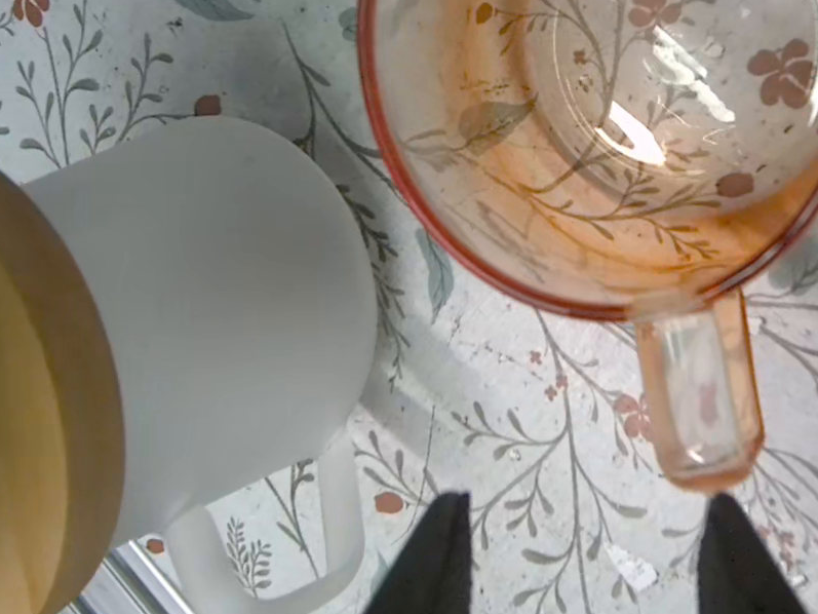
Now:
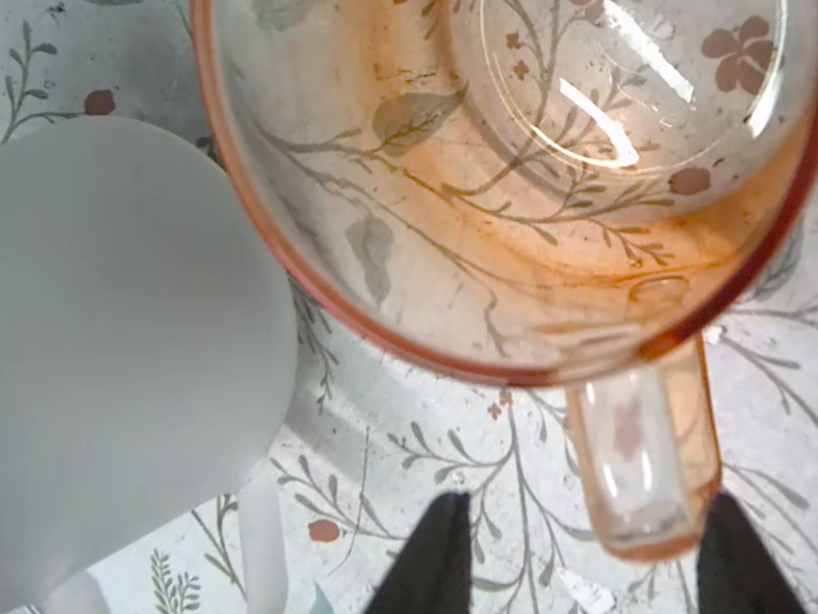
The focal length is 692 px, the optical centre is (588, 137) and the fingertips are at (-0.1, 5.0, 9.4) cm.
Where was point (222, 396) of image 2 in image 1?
[309, 370]
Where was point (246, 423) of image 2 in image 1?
[329, 393]
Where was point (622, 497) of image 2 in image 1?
[688, 432]
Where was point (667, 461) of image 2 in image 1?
[727, 400]
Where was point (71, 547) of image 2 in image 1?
[191, 485]
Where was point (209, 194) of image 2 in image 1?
[306, 188]
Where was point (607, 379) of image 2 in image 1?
[673, 318]
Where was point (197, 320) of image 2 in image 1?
[298, 296]
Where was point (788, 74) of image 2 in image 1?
out of view
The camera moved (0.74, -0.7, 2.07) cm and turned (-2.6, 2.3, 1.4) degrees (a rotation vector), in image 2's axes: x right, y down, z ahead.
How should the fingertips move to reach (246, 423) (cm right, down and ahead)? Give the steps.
In image 1: (329, 393)
Lens distortion: small
Without the rotation = (329, 393) rotated by (2.6, -2.3, -1.4) degrees = (307, 368)
Disparity in x = 307 - 246 = 61 px
Pixels from centre = 307 - 588 = -281 px
Depth = (focal length * move right - pixels from centre * move ahead) / disparity = (692 * 0.74 - (-281) * 2.07) / 61 = (512.08 - (-581.67)) / 61 = 1093.75 / 61 = 17.9 cm
Right of the camera ~ -8.8 cm
Down from the camera ~ 6.9 cm
Offset = (right, down, depth) - fingertips = (-8.8, 6.9, 17.9) - (-0.1, 5.0, 9.4) = (-8.7, 1.9, 8.5) cm
Between the fingers? no
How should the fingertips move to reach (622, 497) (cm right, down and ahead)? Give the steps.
In image 1: (688, 432)
Lens distortion: small
Without the rotation = (688, 432) rotated by (2.6, -2.3, -1.4) degrees = (665, 392)
Disparity in y = 392 - 497 = -105 px
Pixels from centre = 392 - 137 = 255 px
Depth = (focal length * move down - pixels from centre * move ahead) / disparity = (692 * (-0.7) - 255 * 2.07) / (-105) = (-484.4 - 527.85) / (-105) = -1012.25 / (-105) = 9.6 cm
Right of the camera ~ 0.5 cm
Down from the camera ~ 4.7 cm
Offset = (right, down, depth) - fingertips = (0.5, 4.7, 9.6) - (-0.1, 5.0, 9.4) = (0.6, -0.3, 0.2) cm
Between the fingers? yes
